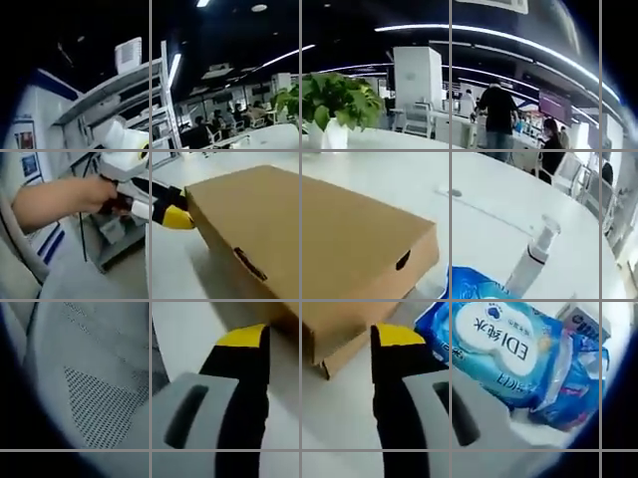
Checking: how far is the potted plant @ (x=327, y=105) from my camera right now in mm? Roughly 551 mm from the viewpoint.
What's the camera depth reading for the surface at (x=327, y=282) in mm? Roughly 111 mm.
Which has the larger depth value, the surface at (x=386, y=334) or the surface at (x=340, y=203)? I'd go with the surface at (x=340, y=203).
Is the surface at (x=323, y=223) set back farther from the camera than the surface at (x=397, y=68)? No.
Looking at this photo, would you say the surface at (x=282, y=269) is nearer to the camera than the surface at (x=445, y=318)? Yes.
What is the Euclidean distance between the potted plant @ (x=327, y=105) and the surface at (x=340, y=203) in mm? It's about 517 mm.
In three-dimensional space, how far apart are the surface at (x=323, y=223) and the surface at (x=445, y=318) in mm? I'd say 141 mm.
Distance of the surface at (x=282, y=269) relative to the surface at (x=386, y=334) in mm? About 67 mm, straight-line.
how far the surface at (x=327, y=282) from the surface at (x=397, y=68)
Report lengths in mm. Close to 5904 mm.
